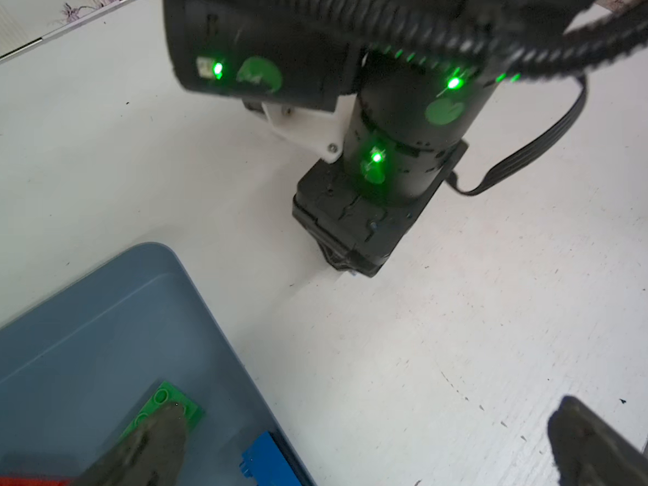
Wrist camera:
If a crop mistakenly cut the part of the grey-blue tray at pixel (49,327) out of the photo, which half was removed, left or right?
Left
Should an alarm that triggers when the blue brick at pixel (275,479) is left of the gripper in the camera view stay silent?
No
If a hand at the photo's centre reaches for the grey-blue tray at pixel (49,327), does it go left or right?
Left
